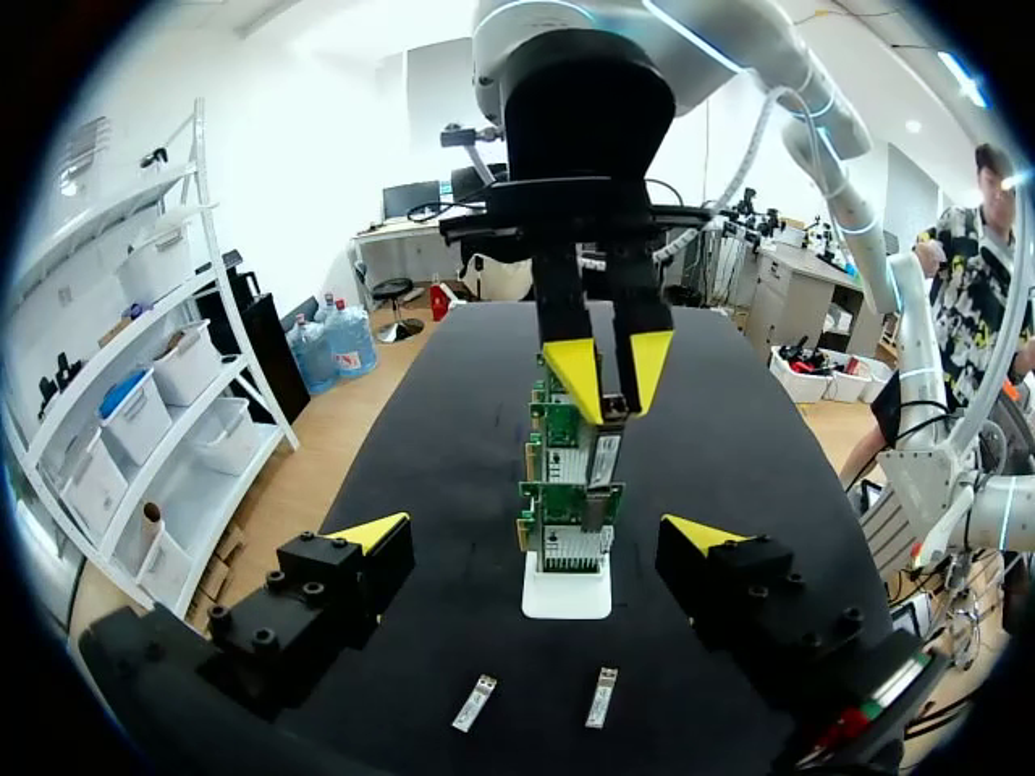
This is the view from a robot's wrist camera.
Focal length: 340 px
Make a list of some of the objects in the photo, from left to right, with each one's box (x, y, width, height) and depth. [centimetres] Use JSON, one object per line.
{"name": "clear water bottle", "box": [286, 314, 52, 80], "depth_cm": 163.0}
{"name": "clear water bottle", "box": [327, 299, 50, 79], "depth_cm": 182.4}
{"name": "black stool", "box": [370, 278, 54, 65], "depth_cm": 232.8}
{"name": "computer monitor", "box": [383, 181, 57, 39], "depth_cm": 266.7}
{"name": "computer monitor", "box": [451, 163, 57, 39], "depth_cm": 243.5}
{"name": "white plastic stand", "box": [522, 551, 89, 68], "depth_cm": 27.0}
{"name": "white storage bin", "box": [770, 346, 61, 58], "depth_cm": 150.1}

